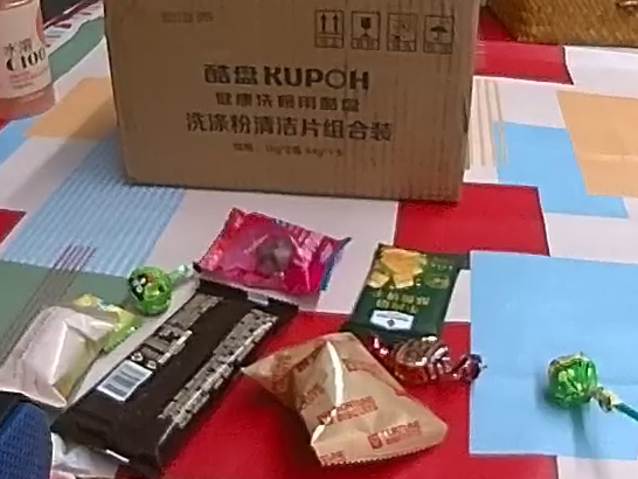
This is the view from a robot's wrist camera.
Which of the cardboard box located at (269, 60) or the gold biscuit bag located at (353, 408) would leave less free room in a box after being packed? the cardboard box
If only a small patch of counter is free, is the cardboard box located at (269, 60) the better one to put there rather than the gold biscuit bag located at (353, 408)? no
